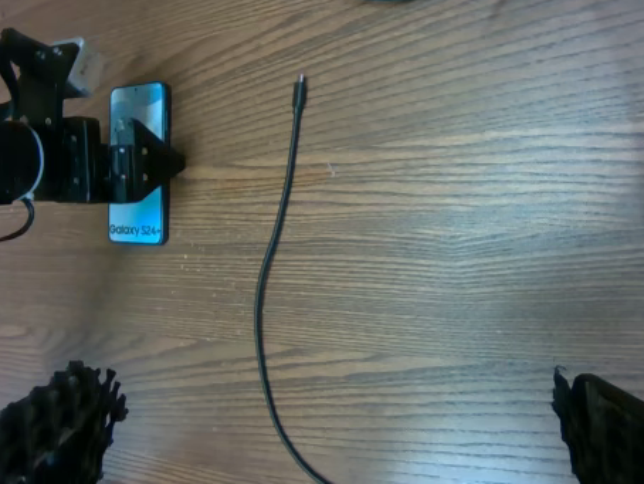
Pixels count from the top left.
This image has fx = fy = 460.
[request] How far off are the gripper fingertips from the phone in cm?
[reply] 43.5
